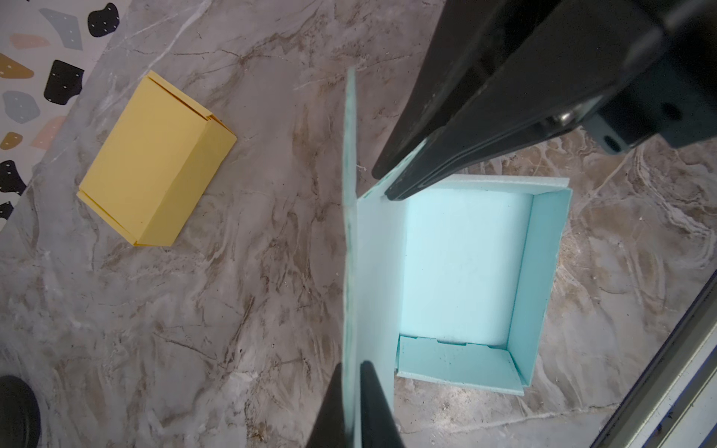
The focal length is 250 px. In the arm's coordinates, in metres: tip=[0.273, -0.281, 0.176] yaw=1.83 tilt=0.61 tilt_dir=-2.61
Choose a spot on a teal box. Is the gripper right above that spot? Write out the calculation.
Teal box: pixel (452, 254)
Spot straight below the gripper: (380, 308)
Error right in the image ≈ 0.068 m
Error up in the image ≈ 0.050 m
Image right, in the arm's axes = (cos(yaw), sin(yaw)) = (cos(1.83), sin(1.83)) = (-0.256, 0.967)
Image up, in the arm's axes = (-sin(yaw), cos(yaw)) = (-0.967, -0.256)
Move = error right * image right + error up * image up = 0.068 * (-0.256, 0.967) + 0.050 * (-0.967, -0.256) = (-0.066, 0.053) m
Target = tip + move = (0.273, -0.281) + (-0.066, 0.053) = (0.207, -0.228) m
Length of the move = sqrt((-0.066)^2 + 0.053^2) = 0.085 m
Lined up (within 0.02 m)? 0.085 >= 0.02, so no
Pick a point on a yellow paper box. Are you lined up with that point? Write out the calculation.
Yellow paper box: pixel (168, 145)
Spot straight below the gripper: (380, 308)
Error right in the image ≈ -0.218 m
Error up in the image ≈ 0.160 m
Image right, in the arm's axes = (cos(yaw), sin(yaw)) = (cos(1.83), sin(1.83)) = (-0.256, 0.967)
Image up, in the arm's axes = (-sin(yaw), cos(yaw)) = (-0.967, -0.256)
Move = error right * image right + error up * image up = -0.218 * (-0.256, 0.967) + 0.160 * (-0.967, -0.256) = (-0.099, -0.252) m
Target = tip + move = (0.273, -0.281) + (-0.099, -0.252) = (0.174, -0.533) m
Length of the move = sqrt((-0.099)^2 + (-0.252)^2) = 0.271 m
Lined up (within 0.02 m)? 0.271 >= 0.02, so no
